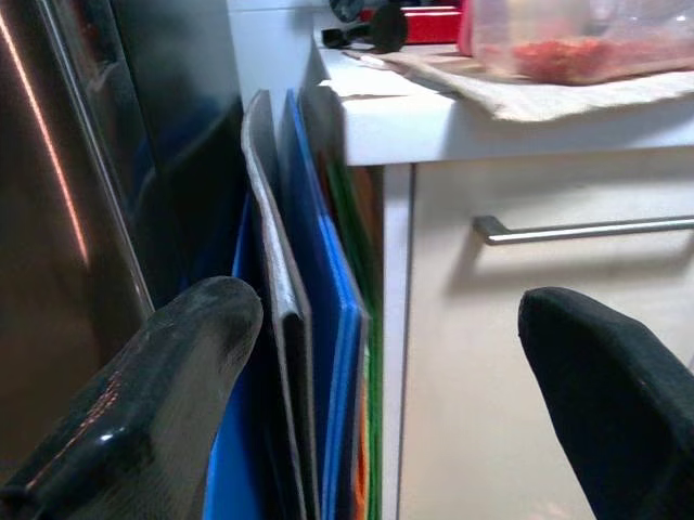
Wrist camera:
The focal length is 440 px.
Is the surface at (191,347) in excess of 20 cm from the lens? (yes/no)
no
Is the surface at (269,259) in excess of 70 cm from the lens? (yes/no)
no
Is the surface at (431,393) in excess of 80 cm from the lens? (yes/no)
no
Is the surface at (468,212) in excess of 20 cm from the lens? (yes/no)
yes
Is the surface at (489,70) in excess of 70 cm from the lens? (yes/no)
no
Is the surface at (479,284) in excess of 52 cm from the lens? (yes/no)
no
